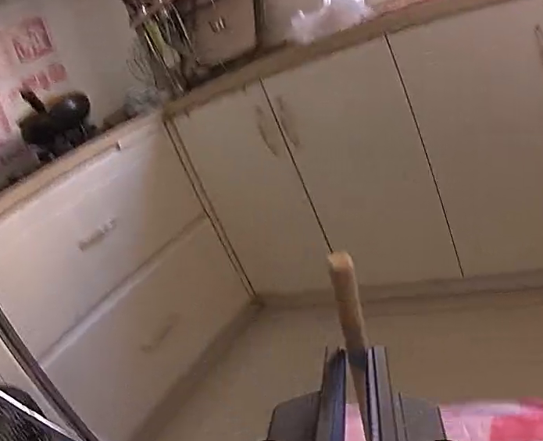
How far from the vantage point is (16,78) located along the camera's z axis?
5.241ft

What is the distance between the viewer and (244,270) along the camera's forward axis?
5.422 ft

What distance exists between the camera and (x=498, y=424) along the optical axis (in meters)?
0.370

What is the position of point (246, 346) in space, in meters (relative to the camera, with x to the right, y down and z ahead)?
(-0.088, 0.407, 1.535)

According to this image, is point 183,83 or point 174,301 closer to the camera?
point 174,301

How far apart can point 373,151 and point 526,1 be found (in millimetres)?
529

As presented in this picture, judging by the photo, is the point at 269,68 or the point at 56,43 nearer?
the point at 269,68

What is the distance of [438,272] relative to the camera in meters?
1.261

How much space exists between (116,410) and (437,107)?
1.127 m

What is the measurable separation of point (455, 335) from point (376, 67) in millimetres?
699

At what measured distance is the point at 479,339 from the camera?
1084 mm

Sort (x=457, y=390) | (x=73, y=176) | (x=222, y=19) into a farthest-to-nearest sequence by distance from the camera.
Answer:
1. (x=222, y=19)
2. (x=73, y=176)
3. (x=457, y=390)

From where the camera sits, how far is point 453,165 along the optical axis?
42.65 inches

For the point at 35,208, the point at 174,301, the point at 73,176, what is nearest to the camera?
the point at 35,208

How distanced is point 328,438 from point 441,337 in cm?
118.5

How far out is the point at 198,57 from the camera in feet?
5.869

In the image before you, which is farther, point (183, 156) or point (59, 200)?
point (183, 156)

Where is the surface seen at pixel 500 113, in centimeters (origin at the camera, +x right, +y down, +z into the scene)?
(49.6, -24.4, 95.7)

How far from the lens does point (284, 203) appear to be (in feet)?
4.634

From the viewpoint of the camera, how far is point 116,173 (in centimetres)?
131.4

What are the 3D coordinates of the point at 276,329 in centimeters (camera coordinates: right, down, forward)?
(1.1, 35.5, 154.4)

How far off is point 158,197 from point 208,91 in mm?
344

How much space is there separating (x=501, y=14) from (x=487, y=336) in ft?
2.522
